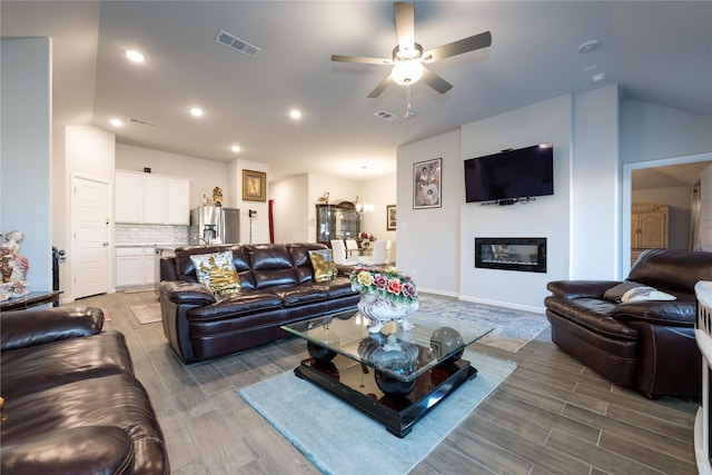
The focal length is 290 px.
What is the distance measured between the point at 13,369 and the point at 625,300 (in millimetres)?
3724

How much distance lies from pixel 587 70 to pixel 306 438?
4497 millimetres

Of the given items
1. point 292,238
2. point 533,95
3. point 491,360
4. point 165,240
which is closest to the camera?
point 491,360

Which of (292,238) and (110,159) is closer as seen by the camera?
(110,159)

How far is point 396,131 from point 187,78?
3.27 meters

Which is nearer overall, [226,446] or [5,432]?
[5,432]

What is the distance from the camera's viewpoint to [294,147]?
245 inches

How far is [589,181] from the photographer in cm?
383

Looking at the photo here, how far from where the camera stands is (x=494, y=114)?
4477mm

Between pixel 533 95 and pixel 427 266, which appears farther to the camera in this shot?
pixel 427 266

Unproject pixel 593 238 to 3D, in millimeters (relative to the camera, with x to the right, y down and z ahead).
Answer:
(3083, 14, 3799)

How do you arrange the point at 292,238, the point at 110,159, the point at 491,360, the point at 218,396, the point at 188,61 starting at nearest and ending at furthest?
the point at 218,396 < the point at 491,360 < the point at 188,61 < the point at 110,159 < the point at 292,238

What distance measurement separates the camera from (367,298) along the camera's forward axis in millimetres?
2057

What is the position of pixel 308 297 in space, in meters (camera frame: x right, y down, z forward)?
(-0.50, 0.63, 3.08)

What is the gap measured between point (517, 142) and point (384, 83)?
2574 mm

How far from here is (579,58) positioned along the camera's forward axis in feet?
10.1

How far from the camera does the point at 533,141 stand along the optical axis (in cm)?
418

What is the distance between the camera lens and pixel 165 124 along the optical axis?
4957mm

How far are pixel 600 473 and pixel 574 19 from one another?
3256 millimetres

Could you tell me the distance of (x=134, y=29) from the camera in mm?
2686

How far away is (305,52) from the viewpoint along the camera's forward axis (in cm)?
301

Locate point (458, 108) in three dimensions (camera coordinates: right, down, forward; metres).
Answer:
(1.51, -1.89, 4.29)

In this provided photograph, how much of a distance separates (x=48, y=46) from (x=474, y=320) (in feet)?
17.0
